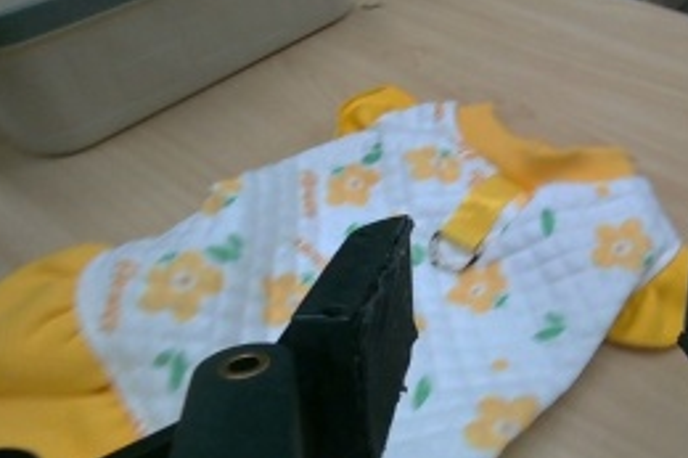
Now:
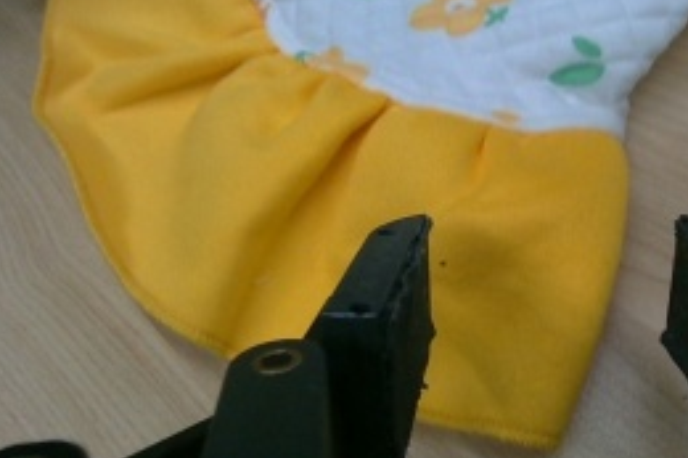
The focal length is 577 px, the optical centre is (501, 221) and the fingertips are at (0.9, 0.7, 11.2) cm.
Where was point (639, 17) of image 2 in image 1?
out of view
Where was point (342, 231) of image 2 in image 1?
out of view
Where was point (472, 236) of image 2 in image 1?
out of view
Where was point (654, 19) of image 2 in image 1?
out of view
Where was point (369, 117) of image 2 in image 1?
out of view
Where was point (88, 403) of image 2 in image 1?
out of view
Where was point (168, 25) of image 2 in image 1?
[49, 444]
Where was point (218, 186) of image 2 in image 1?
out of view
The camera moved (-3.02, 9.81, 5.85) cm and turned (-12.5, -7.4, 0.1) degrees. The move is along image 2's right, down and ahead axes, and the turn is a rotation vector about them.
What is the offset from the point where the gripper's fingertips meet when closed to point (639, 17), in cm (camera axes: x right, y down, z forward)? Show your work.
Match in image 1: out of view, so can't triangulate
Depth ≈ 14.8 cm
Right of the camera = (x - centre x) * depth / focal length = (639 - 501) * 14.8 / 577 = 3.5 cm
Down from the camera = (y - centre y) * depth / focal length = (17 - 221) * 14.8 / 577 = -5.2 cm
Offset = (right, down, depth) - fingertips = (3.5, -5.2, 14.8) - (0.9, 0.7, 11.2) = (2.6, -5.9, 3.6) cm
If I closed now, would that point be between the fingertips? no
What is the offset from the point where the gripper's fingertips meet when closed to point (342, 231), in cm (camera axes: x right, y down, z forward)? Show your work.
Match in image 1: out of view, so can't triangulate
Depth ≈ 13.9 cm
Right of the camera = (x - centre x) * depth / focal length = (342 - 501) * 13.9 / 577 = -3.8 cm
Down from the camera = (y - centre y) * depth / focal length = (231 - 221) * 13.9 / 577 = 0.2 cm
Offset = (right, down, depth) - fingertips = (-3.8, 0.2, 13.9) - (0.9, 0.7, 11.2) = (-4.7, -0.5, 2.7) cm
If I closed now, would that point be between the fingertips? no
